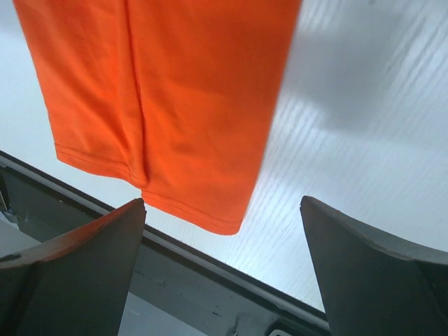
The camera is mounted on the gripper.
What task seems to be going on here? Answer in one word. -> Folding
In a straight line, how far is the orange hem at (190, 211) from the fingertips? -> The orange hem at (190, 211) is 11.4cm away.
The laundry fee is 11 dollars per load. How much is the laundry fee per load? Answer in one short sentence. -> The laundry fee is 11 dollars per load.
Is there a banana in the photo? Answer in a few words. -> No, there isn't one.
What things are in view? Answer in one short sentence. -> An orange cloth garment, a white surface, a dark rail along its edge and two dark gripper fingers are in view.
